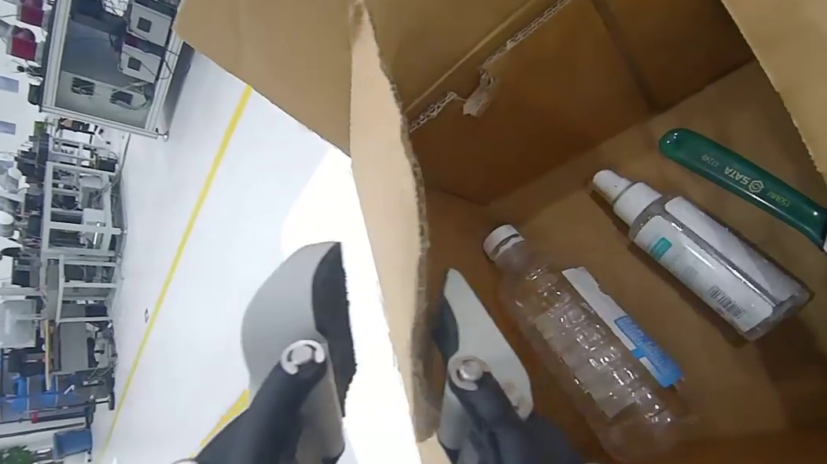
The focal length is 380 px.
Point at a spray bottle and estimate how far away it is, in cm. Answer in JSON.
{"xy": [700, 262], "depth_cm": 21.2}
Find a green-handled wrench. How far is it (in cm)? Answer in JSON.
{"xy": [759, 191], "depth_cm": 20.9}
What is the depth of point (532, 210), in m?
0.32
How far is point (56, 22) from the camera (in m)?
2.31
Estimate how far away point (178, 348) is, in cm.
281.2
